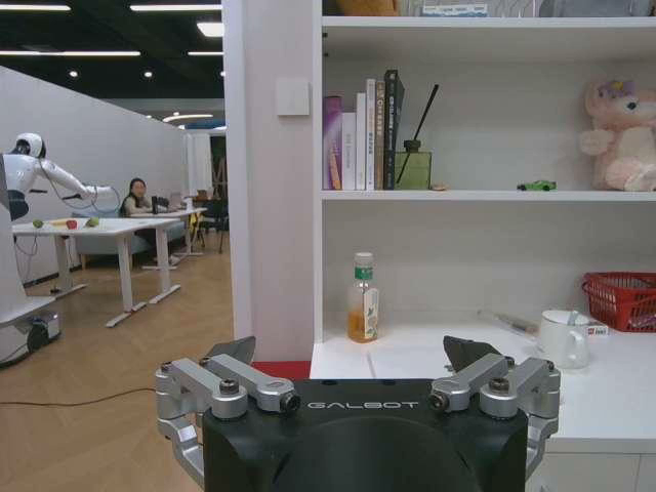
Input: Given 0.4 meters, is the spot at column 412, row 191 nearer the camera than that? Return a boolean.
Output: False
Input: Quick check: how far is the spot at column 24, row 123 from the spot at column 300, row 272 in m?
Output: ~4.200 meters.
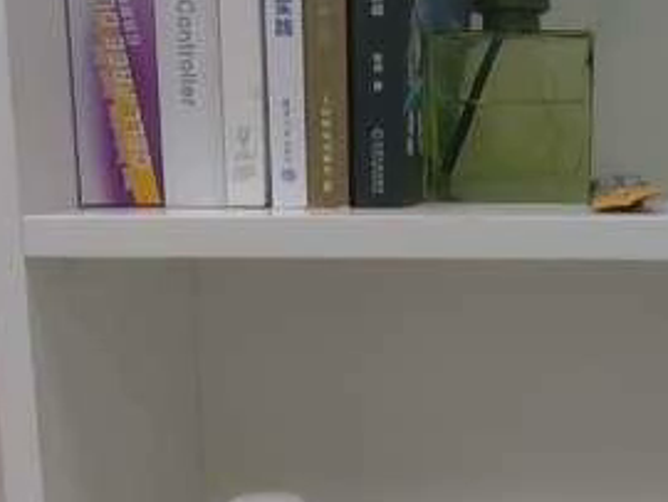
Input: Given 0.66 meters, is the spot at column 92, row 396 nearer the camera than that? Return a boolean.
Output: True
Input: Quick check: how far is the spot at column 501, row 495 from the spot at column 308, row 283 in m?
Output: ~0.199 meters.
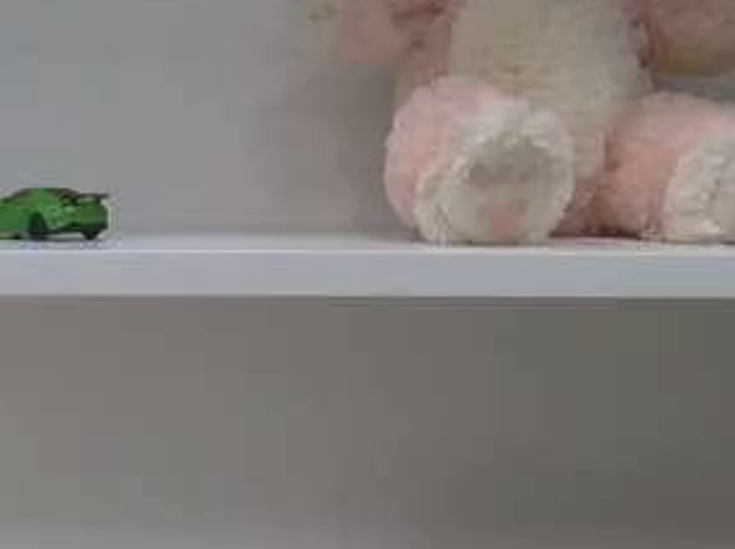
Input: Given 0.3 meters, is the spot at column 576, row 308 nearer the camera than that? Return a boolean.
Output: False
Input: Quick check: how far is the spot at column 576, row 308 from the spot at column 246, row 155 in m?
Output: ~0.232 meters.
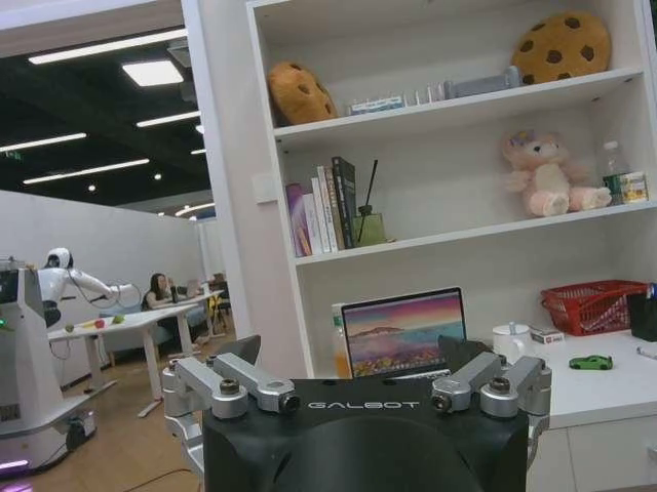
Input: Given 2 meters, is the spot at column 623, row 196 nearer the camera than that? Return a boolean.
Output: True
Input: Quick check: how far is the spot at column 77, row 465 from the spot at column 519, row 80 in m?
Output: ~3.118 meters.
